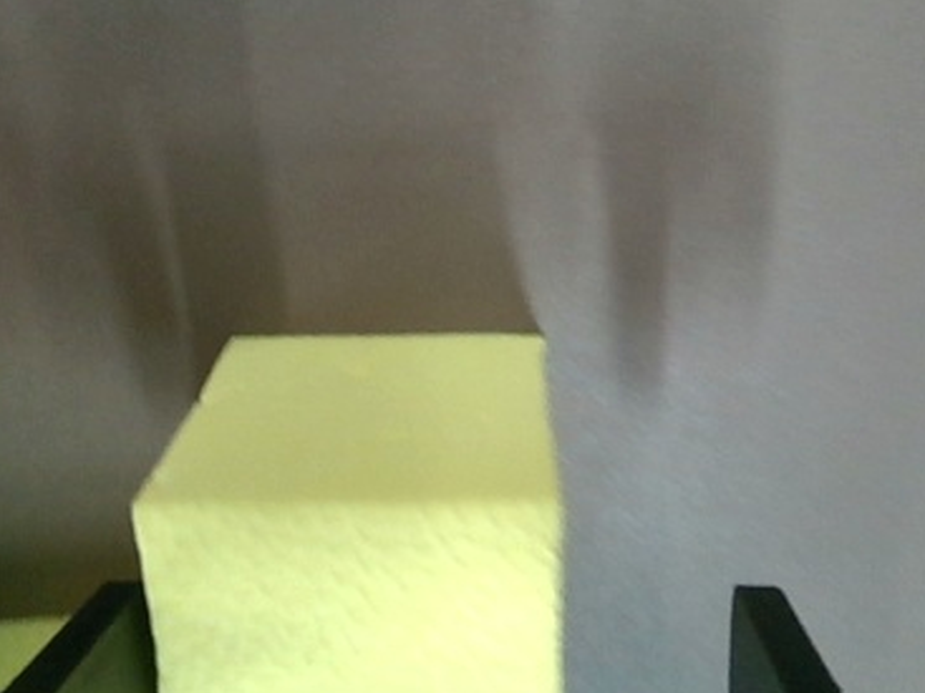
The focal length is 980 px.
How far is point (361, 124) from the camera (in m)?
0.176
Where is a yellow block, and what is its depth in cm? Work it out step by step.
Location: (359, 590)
Opposite edges: (148, 604), (561, 600)
Apparent size = √((561 - 148)² + (604 - 600)²) = 413 px
Physical size ≈ 5.7 cm
Depth = focal length × physical size / apparent size = 980 × 5.7 / 413 = 13.5 cm
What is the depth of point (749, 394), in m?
0.194
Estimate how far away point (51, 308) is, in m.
0.187
